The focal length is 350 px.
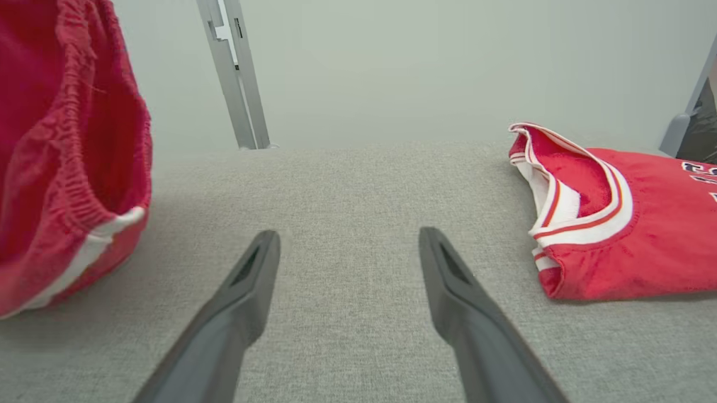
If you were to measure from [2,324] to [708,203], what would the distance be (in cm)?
51.6

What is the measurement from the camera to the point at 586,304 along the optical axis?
21.9cm

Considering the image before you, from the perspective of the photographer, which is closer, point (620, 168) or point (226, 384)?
point (226, 384)

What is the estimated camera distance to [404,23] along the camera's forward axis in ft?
2.254

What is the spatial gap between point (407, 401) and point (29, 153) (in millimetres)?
222

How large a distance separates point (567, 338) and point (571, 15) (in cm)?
72.2

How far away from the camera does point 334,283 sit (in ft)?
0.781

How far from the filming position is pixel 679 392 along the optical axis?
0.175 meters

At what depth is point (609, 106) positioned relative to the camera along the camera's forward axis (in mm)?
801

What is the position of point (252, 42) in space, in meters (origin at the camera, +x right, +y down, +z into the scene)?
(-0.211, -0.317, 0.689)

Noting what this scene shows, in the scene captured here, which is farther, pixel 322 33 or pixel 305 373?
pixel 322 33

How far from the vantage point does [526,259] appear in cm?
25.2

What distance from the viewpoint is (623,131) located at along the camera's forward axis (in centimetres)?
83.4

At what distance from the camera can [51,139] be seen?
14.8 centimetres

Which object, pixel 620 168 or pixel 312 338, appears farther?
pixel 620 168

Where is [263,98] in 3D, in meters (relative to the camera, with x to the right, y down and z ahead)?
(-0.204, -0.223, 0.750)

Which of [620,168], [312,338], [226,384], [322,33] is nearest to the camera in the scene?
[226,384]

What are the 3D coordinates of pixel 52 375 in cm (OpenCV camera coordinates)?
(-18.4, 10.5, 18.9)

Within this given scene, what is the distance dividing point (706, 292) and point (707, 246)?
0.095 feet

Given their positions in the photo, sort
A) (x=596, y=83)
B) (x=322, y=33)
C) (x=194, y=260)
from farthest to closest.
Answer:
(x=596, y=83), (x=322, y=33), (x=194, y=260)

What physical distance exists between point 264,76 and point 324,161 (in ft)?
1.361

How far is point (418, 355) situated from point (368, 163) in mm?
238

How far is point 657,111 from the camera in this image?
81.2 cm
